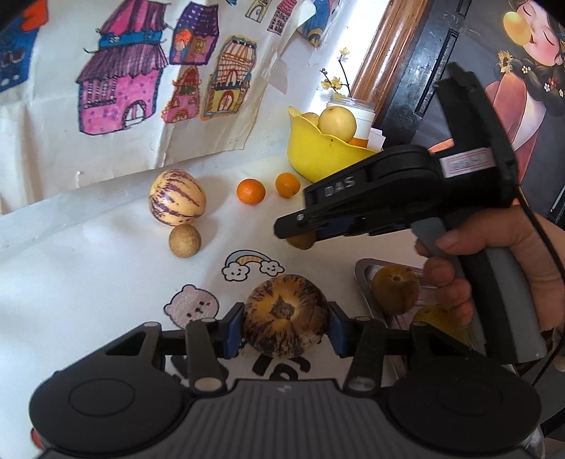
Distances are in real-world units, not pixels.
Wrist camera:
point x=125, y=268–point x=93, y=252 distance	3.1 centimetres.
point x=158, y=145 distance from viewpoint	21.1 centimetres.
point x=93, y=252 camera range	16.0 centimetres.
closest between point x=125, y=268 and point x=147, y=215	Point x=125, y=268.
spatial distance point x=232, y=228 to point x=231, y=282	7.4 centimetres.
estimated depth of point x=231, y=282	19.9 centimetres.
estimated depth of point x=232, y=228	25.6 centimetres.
